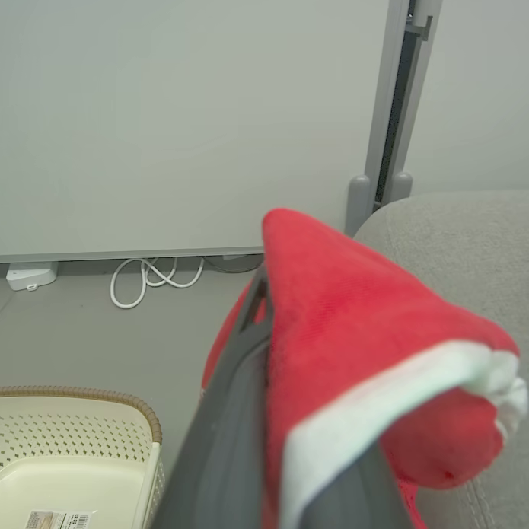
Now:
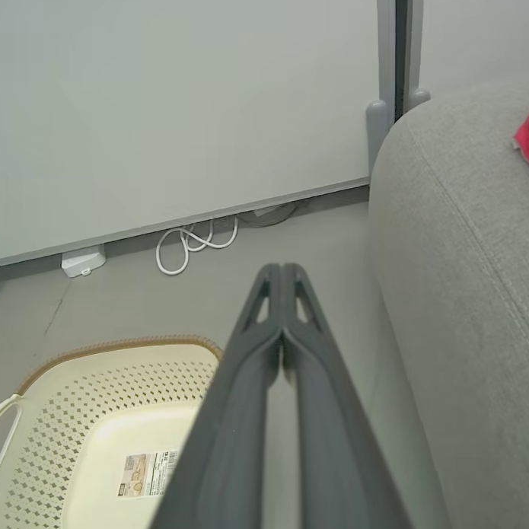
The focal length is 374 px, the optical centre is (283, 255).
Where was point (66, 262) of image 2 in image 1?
[12, 274]
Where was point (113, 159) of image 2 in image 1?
[86, 181]
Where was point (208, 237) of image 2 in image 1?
[169, 273]
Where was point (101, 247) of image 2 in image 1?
[54, 264]
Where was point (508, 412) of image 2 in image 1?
out of view
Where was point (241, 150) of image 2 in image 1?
[220, 196]
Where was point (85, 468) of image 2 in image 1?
out of view
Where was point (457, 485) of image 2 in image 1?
out of view
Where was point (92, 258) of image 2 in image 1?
[42, 274]
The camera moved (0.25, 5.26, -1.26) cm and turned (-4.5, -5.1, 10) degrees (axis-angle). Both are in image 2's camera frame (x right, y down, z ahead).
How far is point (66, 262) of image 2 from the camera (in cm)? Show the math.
Match in image 1: (12, 274)
Lens distortion: too large to triangulate
Depth by eye ≈ 85.1 cm
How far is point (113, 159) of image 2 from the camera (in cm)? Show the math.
Match in image 1: (86, 181)
Lens distortion: small
With the camera's turn undone = (86, 181) rotated by (4.5, 5.1, -10) degrees = (112, 186)
Shift in y = 186 - 159 = 27 px
Pixels from centre = 186 - 255 = -69 px
Depth = (focal length * move down - pixels from centre * move ahead) / shift = (374 * 5.26 - (-69) * (-1.26)) / 27 = (1967.24 - 86.94) / 27 = 1880.3 / 27 = 69.6 cm
